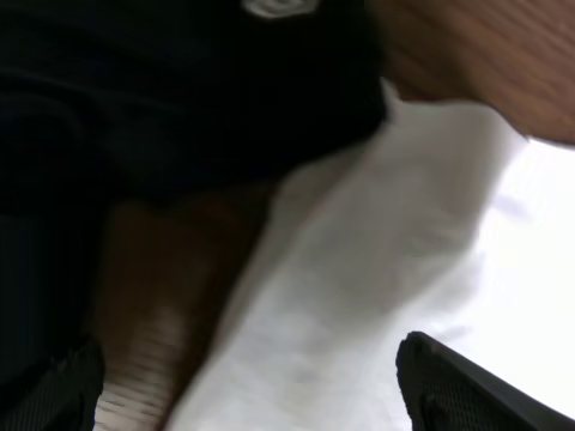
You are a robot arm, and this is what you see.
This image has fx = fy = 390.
Any idea how far the surface at <12, 337> is from the surface at <474, 256>? A rough figure will do.
around 148mm
Along the viewing direction, how far away is the surface at <250, 205>? A rough figure will do.
around 121mm
How far does the surface at <417, 237> lie from the point of view of this shot? A rough figure will do.
around 122mm
how far away is the surface at <339, 354> from the surface at <250, 205>
A rough figure will do.
around 58mm
